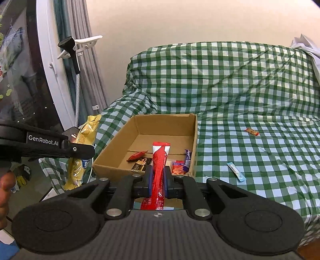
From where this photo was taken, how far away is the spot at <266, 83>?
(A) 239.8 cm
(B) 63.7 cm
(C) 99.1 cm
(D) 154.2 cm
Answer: (B) 63.7 cm
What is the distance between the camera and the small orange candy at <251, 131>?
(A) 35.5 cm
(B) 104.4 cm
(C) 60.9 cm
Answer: (C) 60.9 cm
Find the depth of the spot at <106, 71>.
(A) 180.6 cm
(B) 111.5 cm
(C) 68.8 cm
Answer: (B) 111.5 cm
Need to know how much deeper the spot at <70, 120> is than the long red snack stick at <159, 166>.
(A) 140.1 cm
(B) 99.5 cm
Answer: (B) 99.5 cm
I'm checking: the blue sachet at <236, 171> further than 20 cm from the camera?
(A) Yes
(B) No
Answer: (A) Yes
